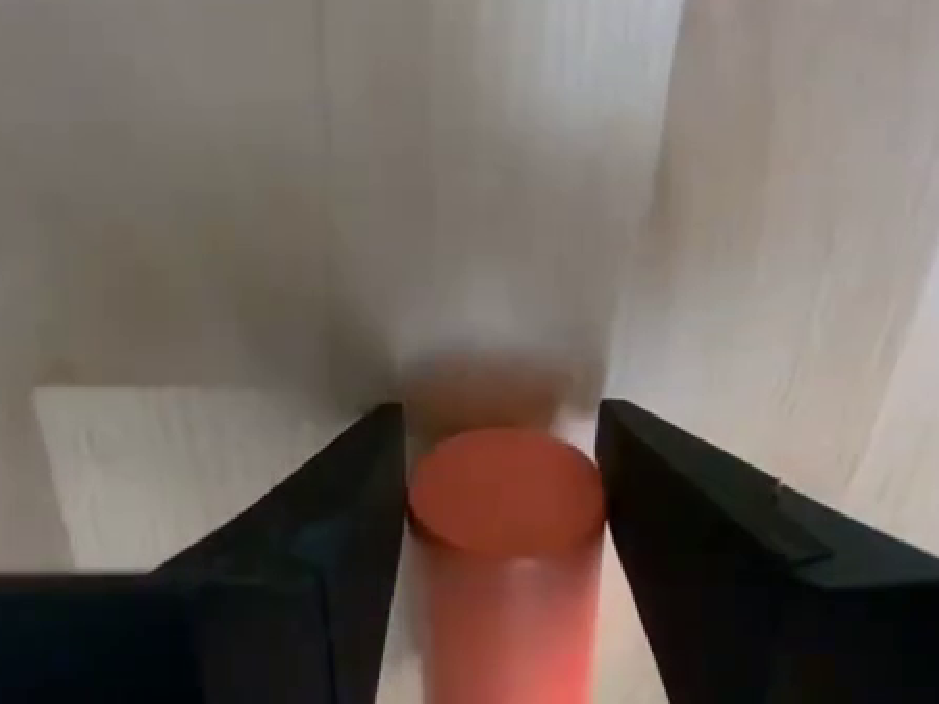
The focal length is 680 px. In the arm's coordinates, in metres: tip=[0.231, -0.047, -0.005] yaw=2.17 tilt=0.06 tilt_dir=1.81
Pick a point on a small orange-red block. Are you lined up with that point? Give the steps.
Small orange-red block: pixel (502, 500)
Going straight down, the gripper lands at: (497, 445)
Error right in the picture ≈ -0.002 m
Error up in the picture ≈ 0.001 m
Picture right, in the arm's axes = (cos(yaw), sin(yaw)) = (cos(2.17), sin(2.17)) = (-0.564, 0.826)
Picture up, in the arm's axes = (-sin(yaw), cos(yaw)) = (-0.826, -0.564)
Move = error right * picture right + error up * picture up = -0.002 * (-0.564, 0.826) + 0.001 * (-0.826, -0.564) = (0.000, -0.002) m
New position = tip + move = (0.231, -0.047) + (0.000, -0.002) = (0.231, -0.049) m
Distance to move = sqrt(0.000^2 + (-0.002)^2) = 0.002 m
Lined up (within 0.02 m)? 0.002 < 0.02, so yes
